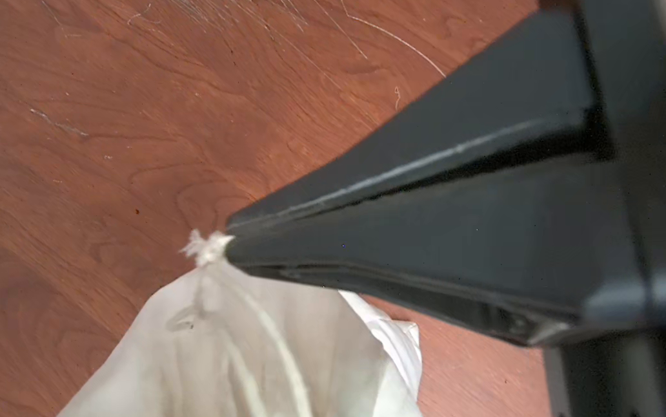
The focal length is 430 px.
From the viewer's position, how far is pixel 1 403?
11.72 inches

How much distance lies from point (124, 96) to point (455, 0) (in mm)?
320

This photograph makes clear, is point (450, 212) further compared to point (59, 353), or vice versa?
point (59, 353)

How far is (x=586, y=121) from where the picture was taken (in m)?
0.078

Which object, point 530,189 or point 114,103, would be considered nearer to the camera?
point 530,189

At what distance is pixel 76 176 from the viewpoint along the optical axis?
347 mm

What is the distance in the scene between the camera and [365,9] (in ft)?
1.387

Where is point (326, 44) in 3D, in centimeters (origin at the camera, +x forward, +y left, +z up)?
(40.8, 0.8, 14.0)

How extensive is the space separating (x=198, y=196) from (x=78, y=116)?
0.401ft

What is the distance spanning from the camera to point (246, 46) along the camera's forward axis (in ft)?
1.302

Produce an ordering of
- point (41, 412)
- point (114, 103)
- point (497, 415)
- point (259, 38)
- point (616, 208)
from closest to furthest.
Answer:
point (616, 208) → point (41, 412) → point (497, 415) → point (114, 103) → point (259, 38)

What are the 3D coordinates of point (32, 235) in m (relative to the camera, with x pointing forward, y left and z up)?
(0.331, 0.239, -0.021)

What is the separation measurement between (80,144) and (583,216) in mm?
382

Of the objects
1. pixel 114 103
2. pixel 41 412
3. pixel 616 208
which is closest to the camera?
pixel 616 208

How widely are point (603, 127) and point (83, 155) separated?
37.6cm

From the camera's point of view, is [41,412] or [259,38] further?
[259,38]

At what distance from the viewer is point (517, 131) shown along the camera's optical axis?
0.081m

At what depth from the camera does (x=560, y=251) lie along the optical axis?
7.2 centimetres

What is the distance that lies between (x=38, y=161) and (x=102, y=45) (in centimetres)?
11.1

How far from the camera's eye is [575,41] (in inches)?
3.22

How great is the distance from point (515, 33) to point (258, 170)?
299 mm

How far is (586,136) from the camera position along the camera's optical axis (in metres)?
0.080

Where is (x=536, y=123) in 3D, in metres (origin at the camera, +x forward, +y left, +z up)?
(0.080, -0.036, 0.014)
